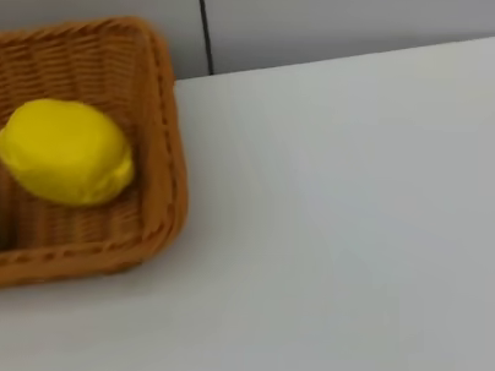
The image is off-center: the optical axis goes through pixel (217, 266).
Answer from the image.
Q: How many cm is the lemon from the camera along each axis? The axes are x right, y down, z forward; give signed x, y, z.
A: (-8.9, -6.9, 44.1)
